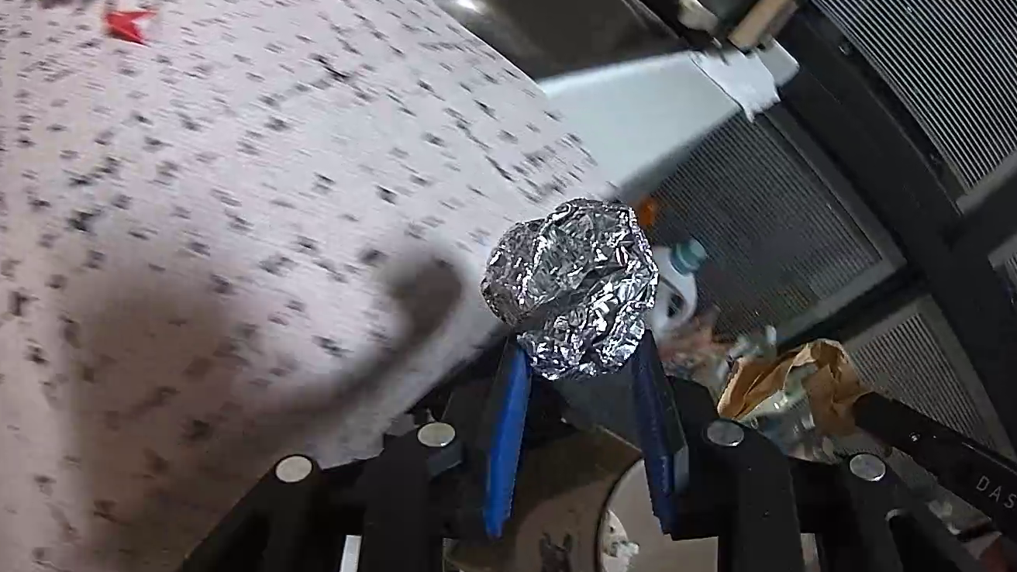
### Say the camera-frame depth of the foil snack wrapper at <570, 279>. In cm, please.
approx. 11.2 centimetres

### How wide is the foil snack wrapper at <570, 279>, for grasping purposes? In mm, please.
approx. 38 millimetres

